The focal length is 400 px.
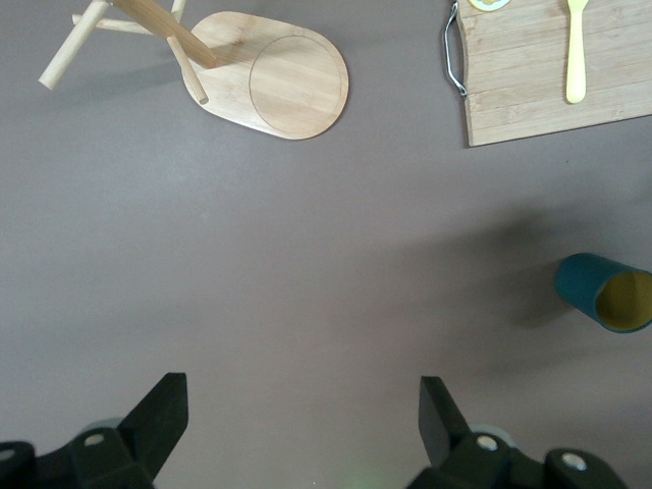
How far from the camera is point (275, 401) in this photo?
0.614 metres

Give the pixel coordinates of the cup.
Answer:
(601,292)

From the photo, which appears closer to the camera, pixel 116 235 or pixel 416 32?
pixel 416 32

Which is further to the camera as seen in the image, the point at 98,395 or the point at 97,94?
the point at 98,395

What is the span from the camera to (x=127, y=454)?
100 mm

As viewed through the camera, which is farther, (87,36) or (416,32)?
(416,32)

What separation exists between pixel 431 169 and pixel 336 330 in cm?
26.7

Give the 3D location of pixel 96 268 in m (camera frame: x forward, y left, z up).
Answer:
(0.576, 0.342, -0.029)

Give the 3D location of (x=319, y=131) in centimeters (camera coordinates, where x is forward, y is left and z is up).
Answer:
(52.0, 1.3, 15.4)

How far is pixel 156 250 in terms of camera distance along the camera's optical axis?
0.569m

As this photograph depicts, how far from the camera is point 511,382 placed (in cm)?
59.6

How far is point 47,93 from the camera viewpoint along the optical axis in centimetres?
52.8

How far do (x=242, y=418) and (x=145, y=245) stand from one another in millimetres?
307

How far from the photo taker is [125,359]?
0.605 metres

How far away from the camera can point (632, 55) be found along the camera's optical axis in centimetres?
48.4

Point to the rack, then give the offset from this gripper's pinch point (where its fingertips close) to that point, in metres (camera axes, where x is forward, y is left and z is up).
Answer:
(273, 87), offset (0.344, 0.062, 0.271)

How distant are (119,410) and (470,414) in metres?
0.553

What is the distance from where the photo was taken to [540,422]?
0.609 metres

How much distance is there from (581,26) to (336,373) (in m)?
0.559
